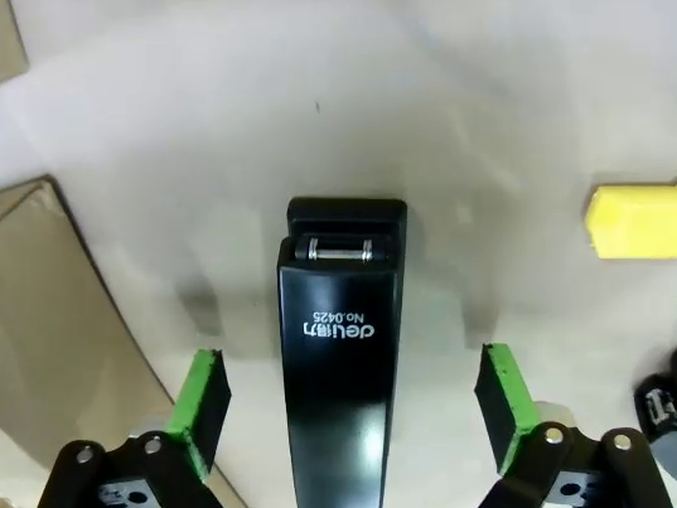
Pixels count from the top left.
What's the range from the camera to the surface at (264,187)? It's roughly 0.125 m from the lens.
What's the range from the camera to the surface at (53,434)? It's roughly 0.112 m from the lens.
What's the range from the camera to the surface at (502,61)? It's roughly 0.101 m from the lens.
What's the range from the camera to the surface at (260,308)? It's roughly 0.150 m from the lens.
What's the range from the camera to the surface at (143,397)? It's roughly 0.162 m from the lens.
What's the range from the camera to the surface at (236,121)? It's roughly 0.116 m from the lens.
